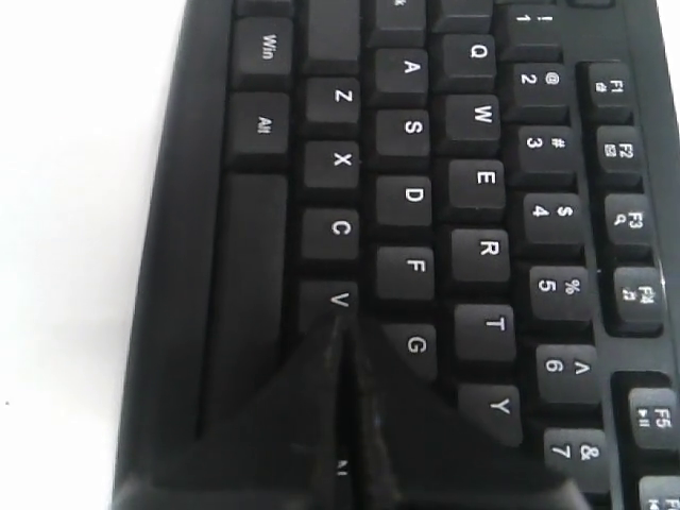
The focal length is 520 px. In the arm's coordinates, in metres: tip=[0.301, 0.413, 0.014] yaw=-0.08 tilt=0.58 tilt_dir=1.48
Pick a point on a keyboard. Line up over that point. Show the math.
Keyboard: at (447, 170)
Going straight down, the gripper lands at: (344, 380)
Gap right in the picture ≈ 0.027 m
Gap up in the picture ≈ 0.053 m
Picture right, in the arm's axes = (cos(yaw), sin(yaw)) = (cos(-0.08), sin(-0.08)) = (0.997, -0.080)
Picture up, in the arm's axes = (-sin(yaw), cos(yaw)) = (0.080, 0.997)
Move = gap right × picture right + gap up × picture up = 0.027 × (0.997, -0.080) + 0.053 × (0.080, 0.997) = (0.031, 0.051) m
Target = tip + move = (0.301, 0.413) + (0.031, 0.051) = (0.332, 0.464) m
Length of the move = √(0.031² + 0.051²) = 0.060 m
Lined up to begin with (within 0.02 m)? 0.060 ≥ 0.02, so no
